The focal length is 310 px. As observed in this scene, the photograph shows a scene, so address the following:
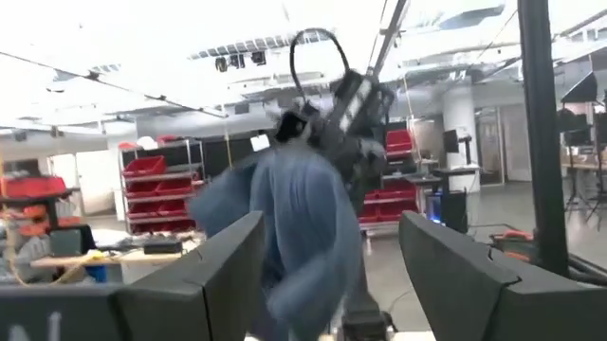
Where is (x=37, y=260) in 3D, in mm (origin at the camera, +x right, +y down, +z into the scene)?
(-1966, 642, 2223)

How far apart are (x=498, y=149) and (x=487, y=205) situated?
2.785ft

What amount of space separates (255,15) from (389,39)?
174.3cm

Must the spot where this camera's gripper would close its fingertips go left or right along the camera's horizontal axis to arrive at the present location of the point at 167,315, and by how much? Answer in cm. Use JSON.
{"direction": "left", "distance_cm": 3.1}

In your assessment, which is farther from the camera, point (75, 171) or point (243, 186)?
point (75, 171)

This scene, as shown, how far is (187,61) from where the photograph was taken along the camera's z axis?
4.594 meters

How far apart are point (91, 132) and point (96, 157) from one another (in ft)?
1.388

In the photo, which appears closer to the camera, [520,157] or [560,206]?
[560,206]

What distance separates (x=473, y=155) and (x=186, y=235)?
3.620m

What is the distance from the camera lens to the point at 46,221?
2371 millimetres

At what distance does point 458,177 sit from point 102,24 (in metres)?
4.828

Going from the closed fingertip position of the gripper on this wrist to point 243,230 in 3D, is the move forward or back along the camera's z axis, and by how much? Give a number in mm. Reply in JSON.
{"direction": "back", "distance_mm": 22}

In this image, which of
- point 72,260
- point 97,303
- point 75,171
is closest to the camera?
point 97,303

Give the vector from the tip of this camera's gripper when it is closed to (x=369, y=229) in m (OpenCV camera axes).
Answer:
(0.909, 0.798, 4.344)

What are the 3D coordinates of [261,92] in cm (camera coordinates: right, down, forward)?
(-76.3, -138.4, 523.7)

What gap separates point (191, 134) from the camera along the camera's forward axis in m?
5.195

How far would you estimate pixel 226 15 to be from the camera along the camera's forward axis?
12.329 feet

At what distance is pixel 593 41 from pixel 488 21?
5.136 ft

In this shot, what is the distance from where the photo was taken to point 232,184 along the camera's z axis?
10.38 inches

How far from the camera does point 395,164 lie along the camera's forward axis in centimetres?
456.7

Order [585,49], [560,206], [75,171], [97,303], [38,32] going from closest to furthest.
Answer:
[97,303], [560,206], [38,32], [585,49], [75,171]

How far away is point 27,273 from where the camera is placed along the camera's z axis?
7.243ft

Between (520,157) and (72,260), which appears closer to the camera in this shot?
(72,260)

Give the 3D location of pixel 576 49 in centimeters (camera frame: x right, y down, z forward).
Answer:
(376.3, -172.5, 423.5)

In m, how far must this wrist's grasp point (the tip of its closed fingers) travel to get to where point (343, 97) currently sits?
0.211

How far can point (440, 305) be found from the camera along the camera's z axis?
81 mm

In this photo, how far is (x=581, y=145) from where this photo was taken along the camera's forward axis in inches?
165.81
